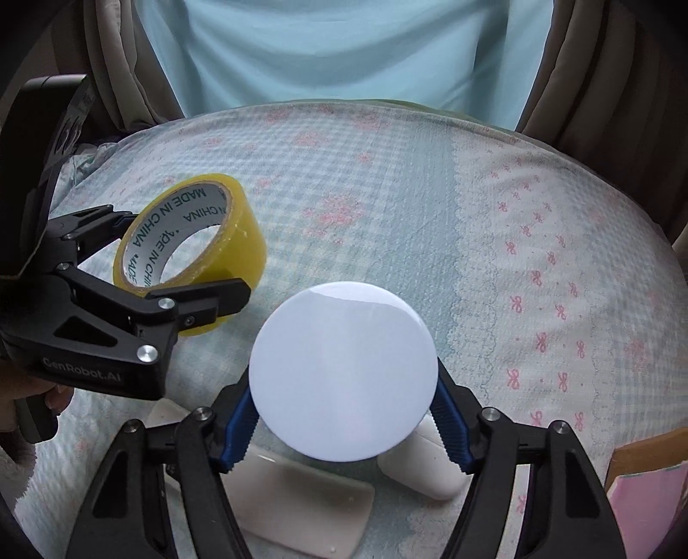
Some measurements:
<question>For this image, determine the depth of the spot at pixel (283, 199). Reply in plain English.</question>
<answer>From the viewpoint of this photo, the spot at pixel (283, 199) is 24.3 centimetres away.</answer>
<question>For this image, determine the depth of the spot at pixel (444, 155). Reply in plain English.</question>
<answer>From the viewpoint of this photo, the spot at pixel (444, 155) is 28.3 centimetres away.</answer>
<question>For this image, determine the depth of the spot at pixel (333, 87). Reply in plain English.</question>
<answer>From the viewpoint of this photo, the spot at pixel (333, 87) is 56.9 centimetres away.</answer>
<question>For this image, determine the depth of the spot at pixel (309, 323). Reply in plain English.</question>
<answer>From the viewpoint of this photo, the spot at pixel (309, 323) is 9.2 centimetres away.</answer>
<question>For this image, determine the depth of the spot at pixel (354, 441). Reply in plain English.</question>
<answer>From the viewpoint of this photo, the spot at pixel (354, 441) is 7.4 centimetres away.</answer>
